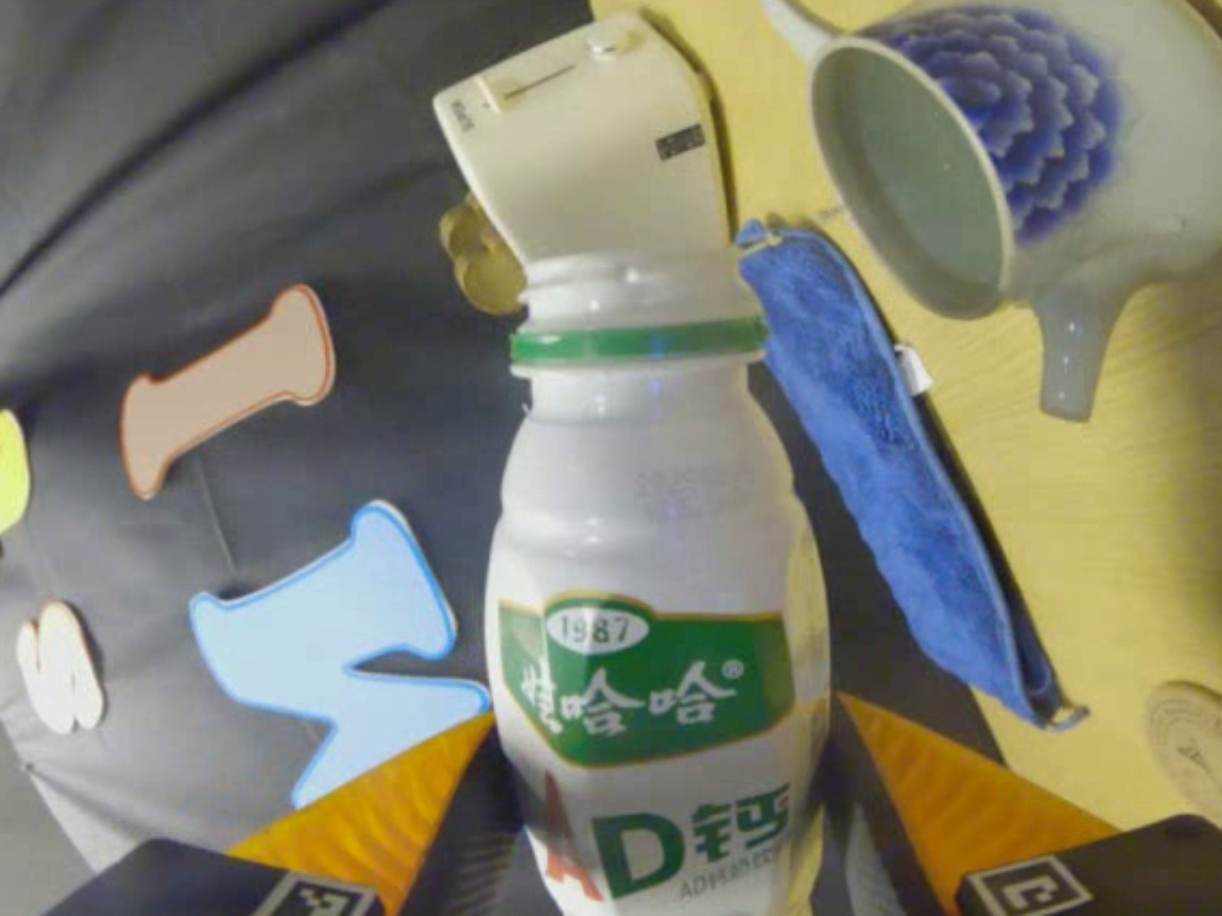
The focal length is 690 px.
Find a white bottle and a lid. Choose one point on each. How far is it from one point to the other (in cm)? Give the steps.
White bottle: pixel (656, 572), depth ≈ 9.3 cm
Lid: pixel (617, 302), depth ≈ 9.8 cm
Offset in the image plane ≈ 4.3 cm
Depth offset = 9.8 - 9.3 = 0.5 cm
Straight-line distance = √(offset in the image plane² + depth offset²) = √(4.3² + 0.5²) = 4.3 cm
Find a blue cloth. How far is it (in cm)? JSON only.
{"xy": [828, 341], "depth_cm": 39.4}
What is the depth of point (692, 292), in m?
0.099
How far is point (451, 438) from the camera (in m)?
0.571
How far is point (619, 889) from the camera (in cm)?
9.5
